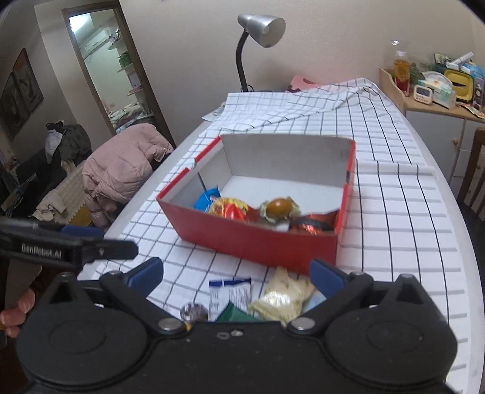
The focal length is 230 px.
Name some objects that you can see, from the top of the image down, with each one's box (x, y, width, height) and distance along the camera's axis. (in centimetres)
1. silver desk lamp: [236, 14, 50, 78], 60.7 cm
2. pink puffer jacket: [82, 124, 91, 103], 101.2 cm
3. red cardboard box: [157, 134, 198, 140], 41.9 cm
4. blue snack packet: [194, 187, 27, 25], 41.9 cm
5. brown wrapped snack: [259, 197, 41, 26], 38.2 cm
6. brown wrapped snack: [288, 210, 51, 25], 29.3 cm
7. beige snack packet: [248, 267, 67, 58], 25.7 cm
8. white and blue packet: [209, 277, 42, 44], 29.8 cm
9. green snack packet: [215, 302, 45, 21], 26.5 cm
10. purple wrapped candy: [180, 302, 29, 22], 27.5 cm

